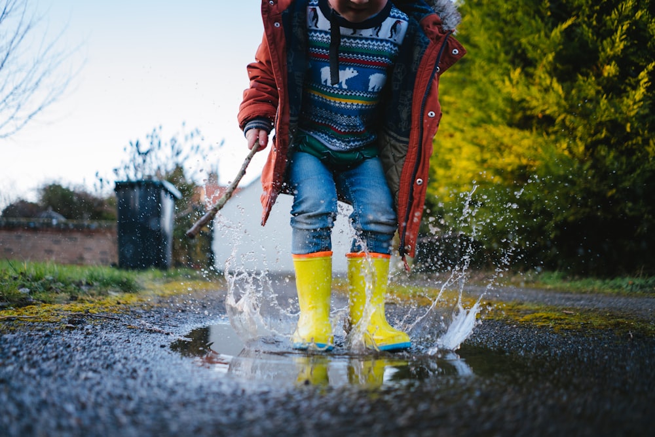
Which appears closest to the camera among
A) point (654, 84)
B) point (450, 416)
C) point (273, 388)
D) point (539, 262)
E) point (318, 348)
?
point (450, 416)

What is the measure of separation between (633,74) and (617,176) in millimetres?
996

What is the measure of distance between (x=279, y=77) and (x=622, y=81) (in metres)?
4.21

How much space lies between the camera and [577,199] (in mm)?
5070

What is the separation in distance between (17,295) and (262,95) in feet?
5.69

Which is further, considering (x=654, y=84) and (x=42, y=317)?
(x=654, y=84)

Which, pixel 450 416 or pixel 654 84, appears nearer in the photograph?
pixel 450 416

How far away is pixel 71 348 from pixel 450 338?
4.71 ft

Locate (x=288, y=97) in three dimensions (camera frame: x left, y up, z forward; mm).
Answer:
(160, 497, 2240)

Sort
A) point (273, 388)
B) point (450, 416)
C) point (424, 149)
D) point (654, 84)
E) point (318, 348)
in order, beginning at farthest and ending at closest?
point (654, 84), point (424, 149), point (318, 348), point (273, 388), point (450, 416)

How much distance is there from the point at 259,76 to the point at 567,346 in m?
1.68

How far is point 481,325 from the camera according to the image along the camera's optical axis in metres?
2.77

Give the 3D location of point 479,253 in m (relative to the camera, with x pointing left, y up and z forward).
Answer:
(-1.88, -0.44, 6.78)

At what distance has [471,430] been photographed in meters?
1.07

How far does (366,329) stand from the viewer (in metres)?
2.11

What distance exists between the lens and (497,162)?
20.1ft

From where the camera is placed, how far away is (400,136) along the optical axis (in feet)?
7.94

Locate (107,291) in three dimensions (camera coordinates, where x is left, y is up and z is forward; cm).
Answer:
(156, -52, 387)

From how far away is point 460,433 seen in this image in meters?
1.05

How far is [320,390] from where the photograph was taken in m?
1.37

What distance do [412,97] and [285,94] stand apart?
22.1 inches

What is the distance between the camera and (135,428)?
1071mm

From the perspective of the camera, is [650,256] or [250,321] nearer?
[250,321]
